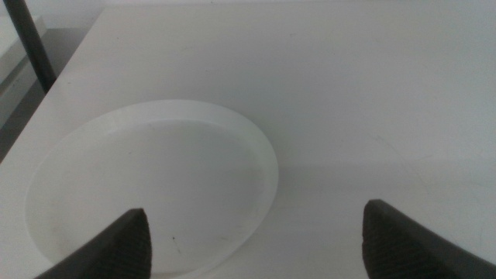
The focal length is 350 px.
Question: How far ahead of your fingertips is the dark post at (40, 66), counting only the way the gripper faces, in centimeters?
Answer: 30.2 centimeters more.

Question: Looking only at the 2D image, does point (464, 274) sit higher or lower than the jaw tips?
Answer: In the 2D image, point (464, 274) appears lower than the jaw tips.

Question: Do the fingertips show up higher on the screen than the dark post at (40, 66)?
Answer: No.

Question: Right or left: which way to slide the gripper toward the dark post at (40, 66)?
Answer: Going by the photo, left.

